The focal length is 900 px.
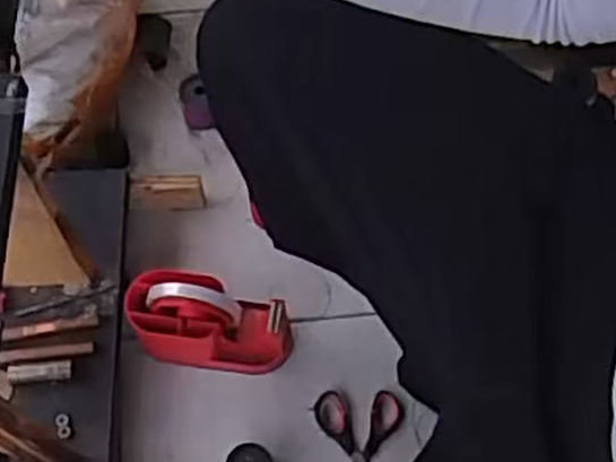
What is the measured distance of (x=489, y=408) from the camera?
0.550 m

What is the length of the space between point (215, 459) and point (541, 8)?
542mm

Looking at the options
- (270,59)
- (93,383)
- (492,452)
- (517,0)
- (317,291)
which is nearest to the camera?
(517,0)

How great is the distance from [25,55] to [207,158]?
0.217 meters

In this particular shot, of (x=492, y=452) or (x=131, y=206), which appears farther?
(x=131, y=206)

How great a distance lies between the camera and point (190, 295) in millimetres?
820

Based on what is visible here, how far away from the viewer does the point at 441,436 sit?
21.51 inches

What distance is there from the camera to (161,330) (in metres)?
0.835

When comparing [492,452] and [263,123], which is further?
[263,123]

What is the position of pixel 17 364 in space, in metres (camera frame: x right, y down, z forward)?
(-0.262, 0.121, 0.816)

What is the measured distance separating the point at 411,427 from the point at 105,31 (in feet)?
1.669

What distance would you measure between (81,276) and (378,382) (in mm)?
303

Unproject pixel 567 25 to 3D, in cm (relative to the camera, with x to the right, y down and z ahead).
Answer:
(14.2, -11.3, 49.4)

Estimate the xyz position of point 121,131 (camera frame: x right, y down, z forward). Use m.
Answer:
(-0.202, -0.108, 0.981)

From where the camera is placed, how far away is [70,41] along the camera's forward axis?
3.028 feet

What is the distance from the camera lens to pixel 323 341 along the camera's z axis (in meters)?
0.901

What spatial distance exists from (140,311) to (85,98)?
0.794ft

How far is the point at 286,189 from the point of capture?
64.6cm

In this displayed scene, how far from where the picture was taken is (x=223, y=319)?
2.713 feet

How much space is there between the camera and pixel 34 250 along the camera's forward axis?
0.824m

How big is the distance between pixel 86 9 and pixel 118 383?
1.242ft

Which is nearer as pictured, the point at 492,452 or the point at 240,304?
the point at 492,452

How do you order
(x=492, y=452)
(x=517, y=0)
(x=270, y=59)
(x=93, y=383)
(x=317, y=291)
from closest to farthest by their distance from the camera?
(x=517, y=0)
(x=492, y=452)
(x=270, y=59)
(x=93, y=383)
(x=317, y=291)
